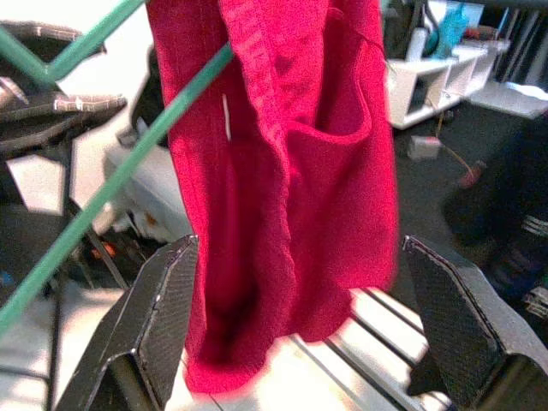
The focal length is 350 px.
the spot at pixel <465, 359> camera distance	7.7cm
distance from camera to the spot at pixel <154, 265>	8.8cm
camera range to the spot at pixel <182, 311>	9.2cm
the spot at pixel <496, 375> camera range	6.9cm
